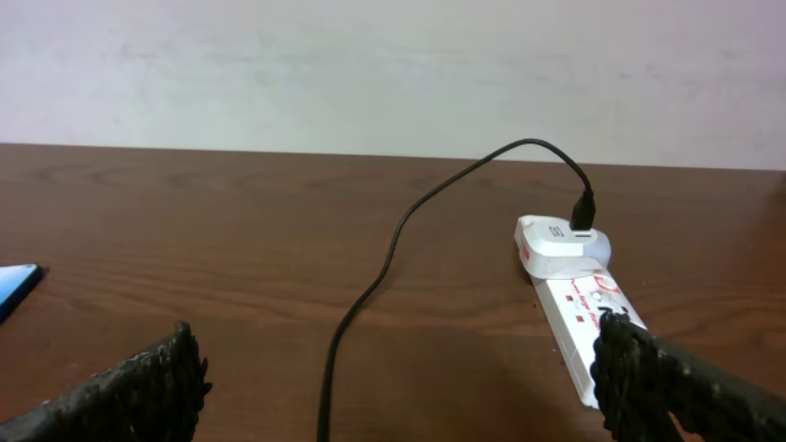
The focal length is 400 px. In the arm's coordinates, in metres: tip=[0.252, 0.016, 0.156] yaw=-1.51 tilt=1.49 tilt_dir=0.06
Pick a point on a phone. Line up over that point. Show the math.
Phone: pixel (20, 276)
Where the gripper would land: below the image
Offset right in the image ≈ -0.331 m
Offset up in the image ≈ 0.219 m
Image right, in the arm's axes = (cos(yaw), sin(yaw)) = (cos(-1.51), sin(-1.51)) = (0.061, -0.998)
Image up, in the arm's axes = (-sin(yaw), cos(yaw)) = (0.998, 0.061)
Move = offset right × image right + offset up × image up = -0.331 × (0.061, -0.998) + 0.219 × (0.998, 0.061) = (0.198, 0.344) m
New position = tip + move = (0.252, 0.016) + (0.198, 0.344) = (0.450, 0.360) m
Length of the move = √(0.198² + 0.344²) = 0.397 m
Lined up already (within 0.02 m)? 0.397 ≥ 0.02, so no
